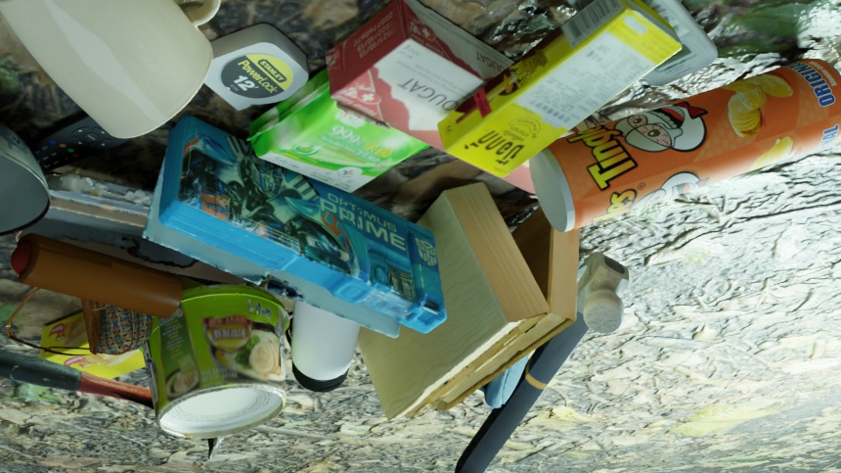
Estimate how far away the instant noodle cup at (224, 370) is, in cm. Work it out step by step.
Edges: (215, 284), (215, 438)
Physical size ≈ 14.2 cm
Apparent size = 438 - 284 = 154 px
Focal length ≈ 900 px
Depth = focal length * physical size / apparent size = 900 * 14.2 / 154 = 83.0 cm
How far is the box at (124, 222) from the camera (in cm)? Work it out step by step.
Edges: (27, 229), (243, 280)
Physical size ≈ 18.1 cm
Apparent size = sqrt((243 - 27)^2 + (280 - 229)^2) = 222 px
Depth = focal length * physical size / apparent size = 900 * 18.1 / 222 = 73.4 cm
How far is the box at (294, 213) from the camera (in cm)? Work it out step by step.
Edges: (158, 176), (443, 293)
Physical size ≈ 23.5 cm
Apparent size = sqrt((443 - 158)^2 + (293 - 176)^2) = 308 px
Depth = focal length * physical size / apparent size = 900 * 23.5 / 308 = 68.7 cm
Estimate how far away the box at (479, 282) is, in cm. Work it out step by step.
Edges: (494, 201), (384, 414)
Physical size ≈ 22.0 cm
Apparent size = sqrt((494 - 384)^2 + (414 - 201)^2) = 240 px
Depth = focal length * physical size / apparent size = 900 * 22.0 / 240 = 82.5 cm
